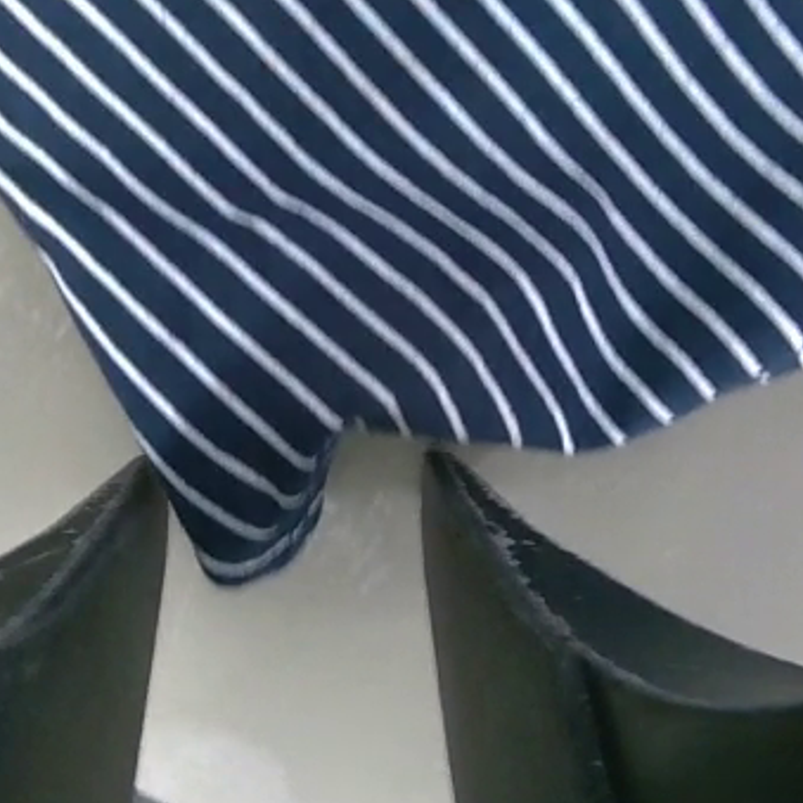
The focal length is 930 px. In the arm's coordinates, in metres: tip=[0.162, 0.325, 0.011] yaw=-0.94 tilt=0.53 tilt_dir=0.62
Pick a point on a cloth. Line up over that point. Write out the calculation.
Cloth: pixel (524, 107)
Where the gripper would land: (294, 472)
Offset right in the picture ~ 0.031 m
Offset up in the picture ~ 0.058 m
Picture right, in the arm's axes = (cos(yaw), sin(yaw)) = (cos(-0.94), sin(-0.94)) = (0.590, -0.808)
Picture up, in the arm's axes = (-sin(yaw), cos(yaw)) = (0.808, 0.590)
Move = offset right * picture right + offset up * picture up = 0.031 * (0.590, -0.808) + 0.058 * (0.808, 0.590) = (0.065, 0.009) m
Goal = tip + move = (0.162, 0.325) + (0.065, 0.009) = (0.227, 0.334) m
Length of the move = sqrt(0.065**2 + 0.009**2) = 0.066 m
Already lined up (within 0.02 m)? 0.066 >= 0.02, so no
